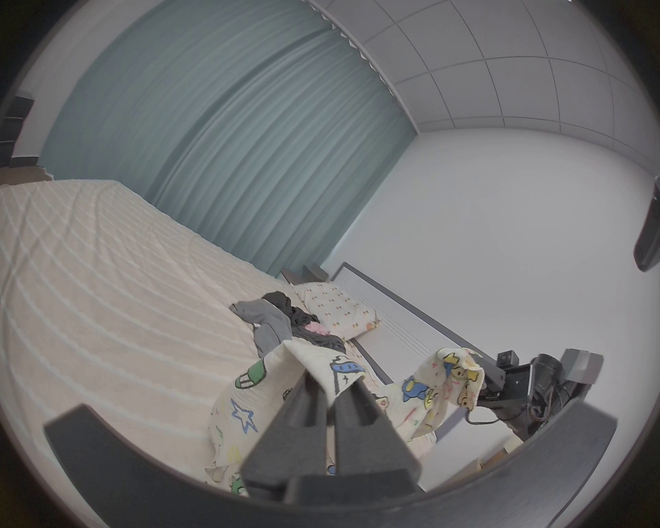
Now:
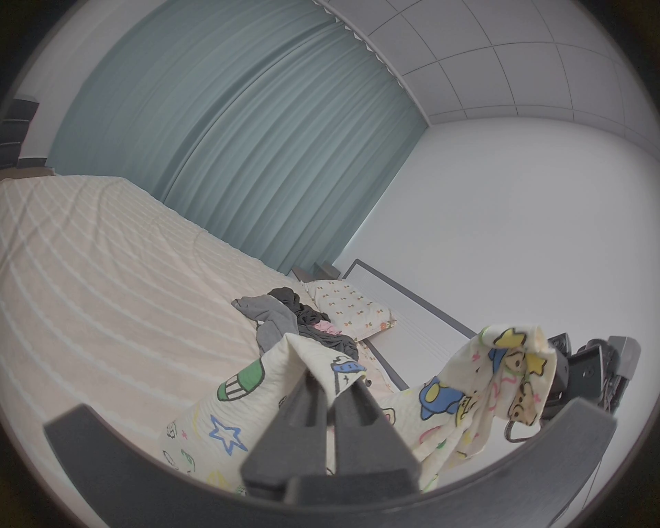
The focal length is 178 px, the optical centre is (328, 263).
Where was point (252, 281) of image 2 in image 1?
[245, 285]
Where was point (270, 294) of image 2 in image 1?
[264, 298]
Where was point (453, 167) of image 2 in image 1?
[438, 175]
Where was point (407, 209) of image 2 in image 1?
[393, 215]
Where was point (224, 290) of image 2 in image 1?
[221, 296]
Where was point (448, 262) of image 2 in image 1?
[430, 267]
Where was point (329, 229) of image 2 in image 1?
[318, 233]
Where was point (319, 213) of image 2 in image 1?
[309, 218]
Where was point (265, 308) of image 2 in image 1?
[260, 311]
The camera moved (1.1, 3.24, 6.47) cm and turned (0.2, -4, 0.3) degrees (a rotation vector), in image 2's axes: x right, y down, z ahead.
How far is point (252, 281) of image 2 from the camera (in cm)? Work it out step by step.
Match in image 1: (245, 285)
Lens distortion: small
Without the rotation = (245, 285) rotated by (-0.2, 4, -0.3) degrees = (260, 285)
Shift in x = 260 - 252 = 8 px, too small to triangulate
Depth by eye ≈ 89.6 cm
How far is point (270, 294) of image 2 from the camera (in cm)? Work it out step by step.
Match in image 1: (264, 298)
Lens distortion: small
Without the rotation = (264, 298) rotated by (-0.2, 4, -0.3) degrees = (278, 298)
Shift in x = 278 - 270 = 8 px, too small to triangulate
Depth by eye ≈ 75.6 cm
